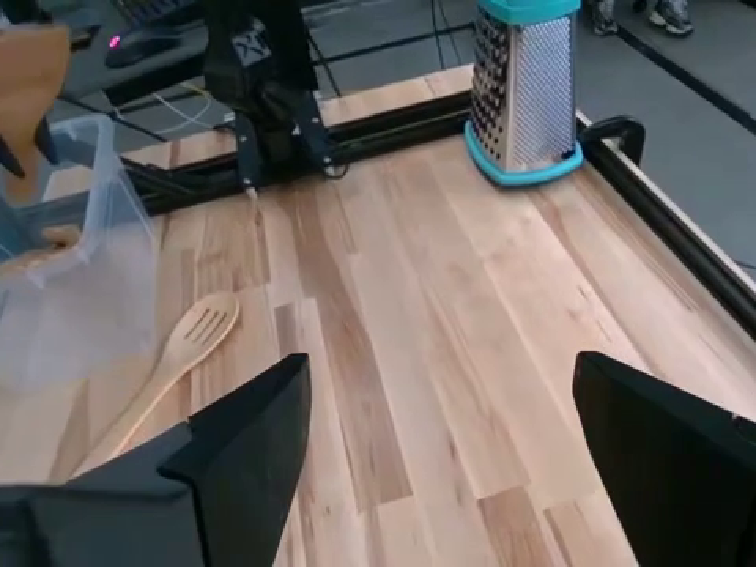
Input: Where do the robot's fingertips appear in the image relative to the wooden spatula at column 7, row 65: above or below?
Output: The robot's fingertips appear below the wooden spatula at column 7, row 65 in the image.
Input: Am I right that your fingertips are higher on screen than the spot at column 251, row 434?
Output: Yes.
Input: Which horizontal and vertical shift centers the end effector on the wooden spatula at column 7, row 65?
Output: Just 10.9 inches to the left and 2.9 inches up.
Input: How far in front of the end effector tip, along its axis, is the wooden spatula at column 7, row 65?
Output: Roughly 10.7 inches.
